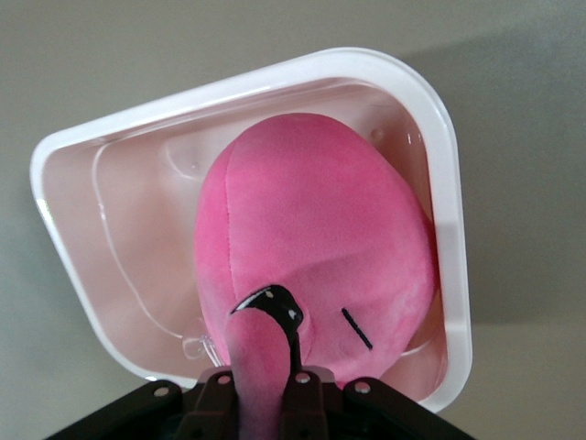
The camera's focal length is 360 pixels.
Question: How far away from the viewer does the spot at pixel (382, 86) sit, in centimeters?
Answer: From where the picture was taken, the spot at pixel (382, 86) is about 15.3 centimeters away.

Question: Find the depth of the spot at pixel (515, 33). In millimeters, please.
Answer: The spot at pixel (515, 33) appears at a camera distance of 250 millimeters.

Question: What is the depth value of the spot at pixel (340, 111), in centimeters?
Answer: The range from the camera to the spot at pixel (340, 111) is 31.9 centimeters.

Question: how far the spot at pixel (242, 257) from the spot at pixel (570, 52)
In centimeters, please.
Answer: The actual distance between the spot at pixel (242, 257) and the spot at pixel (570, 52) is close to 26.3 centimeters.

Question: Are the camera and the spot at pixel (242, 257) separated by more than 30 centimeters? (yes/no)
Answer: No

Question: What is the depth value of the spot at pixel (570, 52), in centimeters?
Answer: In camera coordinates, the spot at pixel (570, 52) has a depth of 24.3 centimeters.

